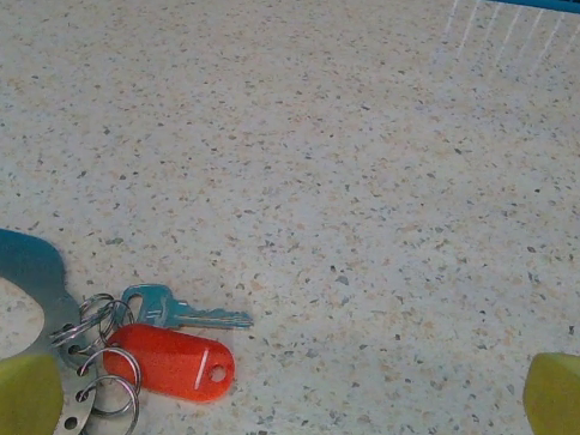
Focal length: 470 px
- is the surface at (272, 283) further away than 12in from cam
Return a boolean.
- False
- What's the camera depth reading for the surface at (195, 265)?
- Maybe 7.9in.
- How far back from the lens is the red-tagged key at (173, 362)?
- It's about 6.7in away.
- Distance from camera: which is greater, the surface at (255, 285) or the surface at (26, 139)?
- That would be the surface at (26, 139).
